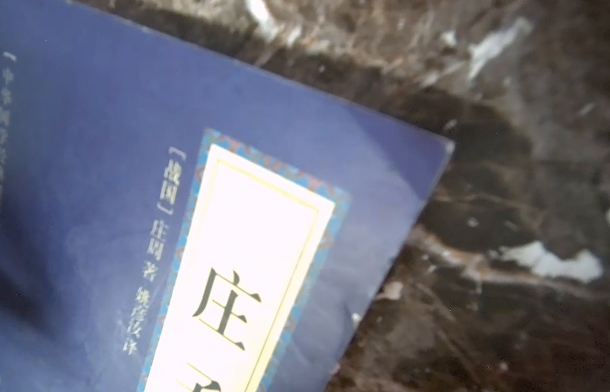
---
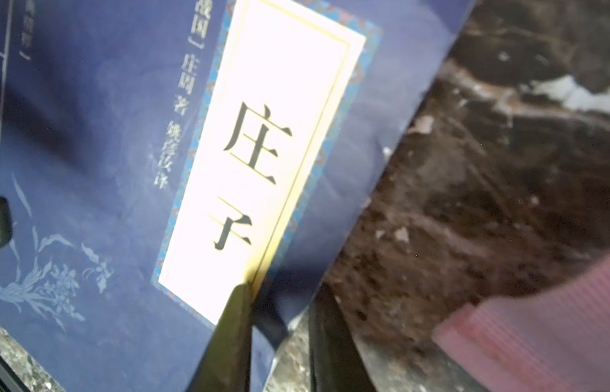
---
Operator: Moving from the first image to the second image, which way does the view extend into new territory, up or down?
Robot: down
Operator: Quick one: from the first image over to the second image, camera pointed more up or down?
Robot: down
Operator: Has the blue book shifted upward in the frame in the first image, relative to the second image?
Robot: no
